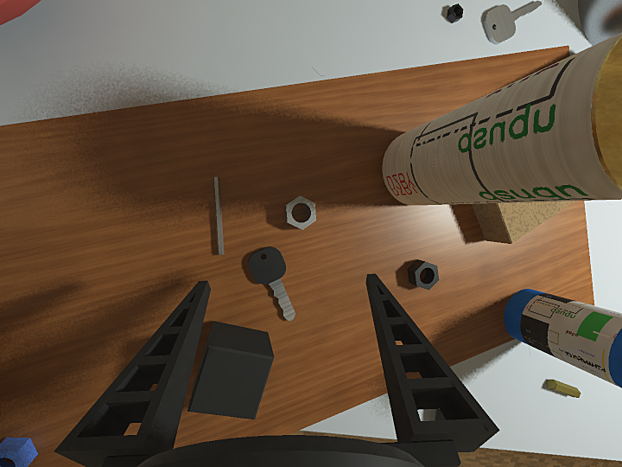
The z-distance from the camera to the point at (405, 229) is 21.7 cm.
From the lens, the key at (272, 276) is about 19.1 cm away.
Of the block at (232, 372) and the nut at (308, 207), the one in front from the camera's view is the block.
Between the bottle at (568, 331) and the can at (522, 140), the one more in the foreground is the can.
